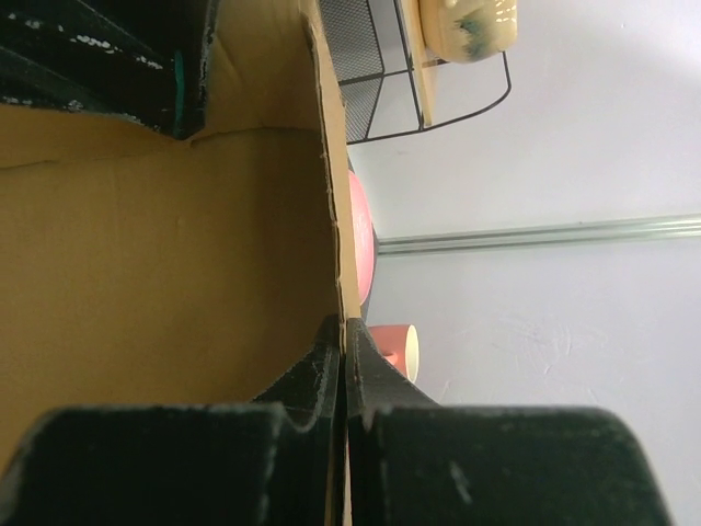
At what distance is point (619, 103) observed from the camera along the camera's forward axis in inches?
23.69

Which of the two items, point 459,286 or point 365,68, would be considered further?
point 459,286

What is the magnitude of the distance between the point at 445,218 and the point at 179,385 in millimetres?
712

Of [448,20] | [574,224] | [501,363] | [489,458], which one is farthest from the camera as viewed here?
[574,224]

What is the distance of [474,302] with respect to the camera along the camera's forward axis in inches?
29.52

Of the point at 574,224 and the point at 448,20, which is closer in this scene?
the point at 448,20

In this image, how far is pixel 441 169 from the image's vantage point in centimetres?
74.0

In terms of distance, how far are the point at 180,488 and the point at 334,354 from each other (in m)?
0.08

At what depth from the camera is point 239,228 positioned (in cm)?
17.4

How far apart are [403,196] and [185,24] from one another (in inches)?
28.08

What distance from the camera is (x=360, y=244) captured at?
2.226ft

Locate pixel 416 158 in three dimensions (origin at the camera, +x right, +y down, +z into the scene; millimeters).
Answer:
(117, -181, 732)

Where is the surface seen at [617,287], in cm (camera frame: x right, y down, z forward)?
(43.7, 3.8, 69.0)

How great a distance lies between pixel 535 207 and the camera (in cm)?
76.2

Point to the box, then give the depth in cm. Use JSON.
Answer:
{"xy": [164, 252], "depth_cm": 17.3}

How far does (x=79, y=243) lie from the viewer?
17.3 cm

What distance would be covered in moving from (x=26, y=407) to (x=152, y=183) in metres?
0.10

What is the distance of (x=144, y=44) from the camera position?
4.30 inches
